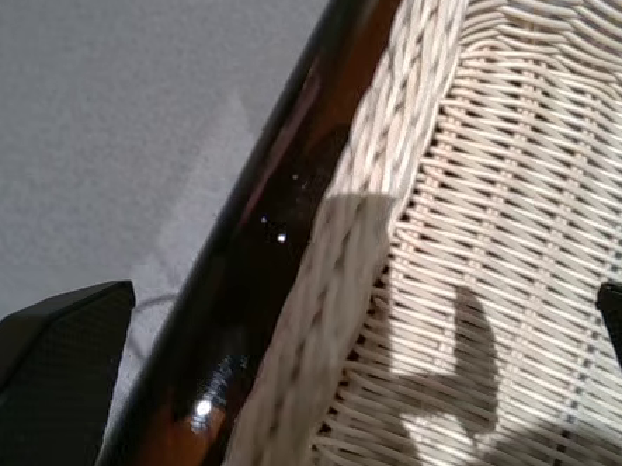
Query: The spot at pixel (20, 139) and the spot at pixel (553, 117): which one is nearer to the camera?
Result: The spot at pixel (553, 117)
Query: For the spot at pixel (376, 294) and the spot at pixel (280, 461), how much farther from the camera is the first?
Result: 2.6 inches
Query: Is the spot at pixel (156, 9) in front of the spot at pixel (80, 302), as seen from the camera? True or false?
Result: False
